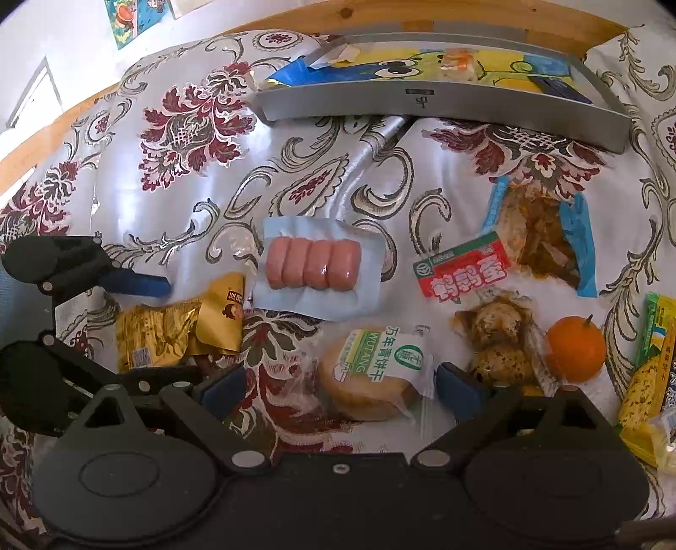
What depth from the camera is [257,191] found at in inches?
10.90

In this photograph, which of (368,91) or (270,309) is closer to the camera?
(270,309)

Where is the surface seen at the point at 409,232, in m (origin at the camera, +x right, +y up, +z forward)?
(0.045, 0.039, 0.205)

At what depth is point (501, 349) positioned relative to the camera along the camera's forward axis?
0.141m

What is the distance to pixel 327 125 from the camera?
29.0 cm

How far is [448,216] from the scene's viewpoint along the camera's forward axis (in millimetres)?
198

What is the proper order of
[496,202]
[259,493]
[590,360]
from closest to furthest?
[259,493] < [590,360] < [496,202]

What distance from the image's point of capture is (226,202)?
0.907ft

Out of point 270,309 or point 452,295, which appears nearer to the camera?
point 452,295

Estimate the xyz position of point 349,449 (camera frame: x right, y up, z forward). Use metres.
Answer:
(0.003, -0.070, 0.129)

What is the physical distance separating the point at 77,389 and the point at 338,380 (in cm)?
13.6

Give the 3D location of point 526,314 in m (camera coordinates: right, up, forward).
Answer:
(0.102, -0.012, 0.154)

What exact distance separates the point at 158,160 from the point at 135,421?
31.5cm

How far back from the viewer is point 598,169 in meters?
0.162

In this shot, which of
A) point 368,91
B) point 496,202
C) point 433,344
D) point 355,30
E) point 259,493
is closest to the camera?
point 259,493

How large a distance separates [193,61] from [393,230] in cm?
37.6

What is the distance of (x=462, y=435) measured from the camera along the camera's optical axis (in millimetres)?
63

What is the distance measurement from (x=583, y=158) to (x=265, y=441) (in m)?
0.282

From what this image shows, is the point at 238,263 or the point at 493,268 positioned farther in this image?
the point at 238,263

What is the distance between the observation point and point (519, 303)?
163 mm

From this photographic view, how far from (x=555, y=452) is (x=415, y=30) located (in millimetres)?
522

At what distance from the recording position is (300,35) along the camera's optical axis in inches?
13.96

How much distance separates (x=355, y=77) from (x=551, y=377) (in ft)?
1.240
